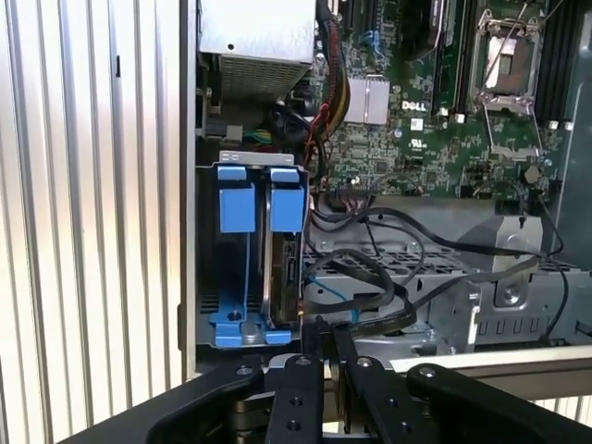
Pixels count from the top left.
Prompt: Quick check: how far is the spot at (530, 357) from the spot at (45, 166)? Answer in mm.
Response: The real-world distance between the spot at (530, 357) and the spot at (45, 166) is approximately 437 millimetres.

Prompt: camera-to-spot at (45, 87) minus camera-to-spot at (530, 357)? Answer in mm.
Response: Measured from the camera, the spot at (45, 87) sits behind the spot at (530, 357) by 58 millimetres.

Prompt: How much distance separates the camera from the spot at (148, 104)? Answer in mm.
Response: The camera is separated from the spot at (148, 104) by 348 millimetres.

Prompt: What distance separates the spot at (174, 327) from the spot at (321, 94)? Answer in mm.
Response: From the spot at (174, 327) to the spot at (321, 94) it is 280 millimetres.

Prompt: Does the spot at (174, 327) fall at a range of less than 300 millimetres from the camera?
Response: no

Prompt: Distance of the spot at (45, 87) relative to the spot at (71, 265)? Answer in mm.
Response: A string stretched from the spot at (71, 265) to the spot at (45, 87) would measure 166 millimetres.

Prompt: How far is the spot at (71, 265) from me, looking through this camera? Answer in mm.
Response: The spot at (71, 265) lies at roughly 353 millimetres from the camera.

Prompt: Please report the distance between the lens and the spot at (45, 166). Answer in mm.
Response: The range from the camera to the spot at (45, 166) is 336 millimetres.

